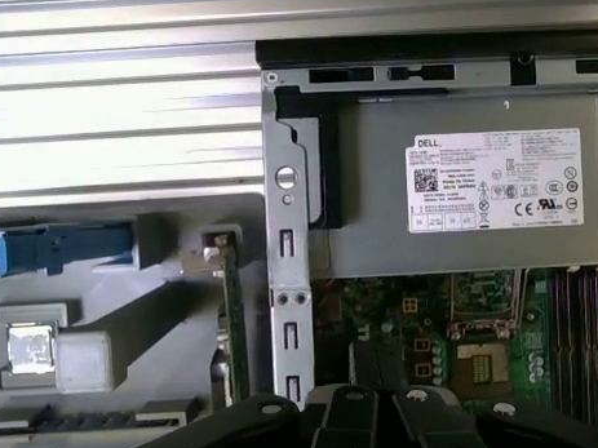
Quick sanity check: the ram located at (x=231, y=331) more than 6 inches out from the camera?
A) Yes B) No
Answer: A)
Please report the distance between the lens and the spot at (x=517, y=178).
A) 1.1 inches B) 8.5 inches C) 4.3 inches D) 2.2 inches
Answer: B)
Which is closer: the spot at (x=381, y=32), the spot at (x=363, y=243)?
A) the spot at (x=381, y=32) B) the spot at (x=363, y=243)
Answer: B)
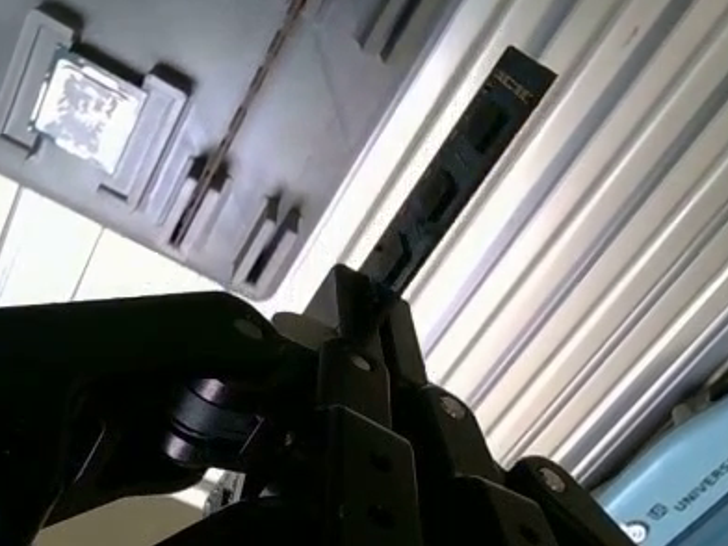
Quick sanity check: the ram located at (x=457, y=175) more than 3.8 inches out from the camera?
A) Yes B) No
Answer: A)
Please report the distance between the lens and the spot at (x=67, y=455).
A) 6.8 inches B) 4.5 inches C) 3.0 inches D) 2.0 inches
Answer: C)
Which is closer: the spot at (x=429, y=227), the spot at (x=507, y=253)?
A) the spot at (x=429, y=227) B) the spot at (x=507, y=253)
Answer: A)
